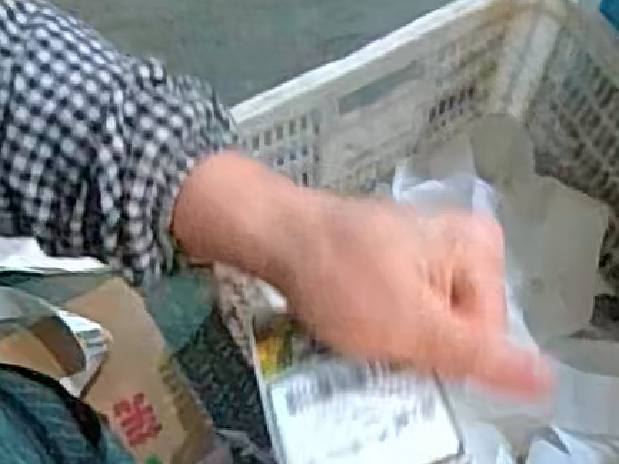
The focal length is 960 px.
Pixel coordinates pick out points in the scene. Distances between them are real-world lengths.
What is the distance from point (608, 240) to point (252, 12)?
2.747 feet

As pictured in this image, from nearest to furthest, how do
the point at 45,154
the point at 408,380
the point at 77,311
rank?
the point at 408,380
the point at 45,154
the point at 77,311

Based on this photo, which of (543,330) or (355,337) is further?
(543,330)

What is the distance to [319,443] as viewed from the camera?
13.18 inches

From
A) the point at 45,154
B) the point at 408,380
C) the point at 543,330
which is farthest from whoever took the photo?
the point at 543,330

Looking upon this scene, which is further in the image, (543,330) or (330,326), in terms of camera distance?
(543,330)

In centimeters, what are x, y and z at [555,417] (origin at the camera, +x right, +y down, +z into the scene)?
(22.4, 16.9, 89.1)

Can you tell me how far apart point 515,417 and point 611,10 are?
40.3 cm

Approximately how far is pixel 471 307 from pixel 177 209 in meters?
0.12

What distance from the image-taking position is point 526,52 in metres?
1.02

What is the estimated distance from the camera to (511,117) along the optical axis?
1085mm

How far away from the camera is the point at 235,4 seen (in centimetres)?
165.0

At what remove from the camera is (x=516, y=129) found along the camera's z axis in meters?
1.08

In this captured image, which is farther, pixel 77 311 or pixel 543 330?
pixel 77 311

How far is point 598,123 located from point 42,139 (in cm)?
73.7

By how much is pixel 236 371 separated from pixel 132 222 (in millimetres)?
1038

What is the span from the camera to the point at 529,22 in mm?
983

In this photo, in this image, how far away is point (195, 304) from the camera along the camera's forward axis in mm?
1488

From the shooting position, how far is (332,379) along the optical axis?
1.131 ft

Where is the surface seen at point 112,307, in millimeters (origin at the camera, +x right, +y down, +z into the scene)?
(-283, 108, 1380)

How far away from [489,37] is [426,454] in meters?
0.71

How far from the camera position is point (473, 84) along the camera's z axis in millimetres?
1057

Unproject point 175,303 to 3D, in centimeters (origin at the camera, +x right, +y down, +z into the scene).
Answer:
(-20.8, 11.0, 149.0)
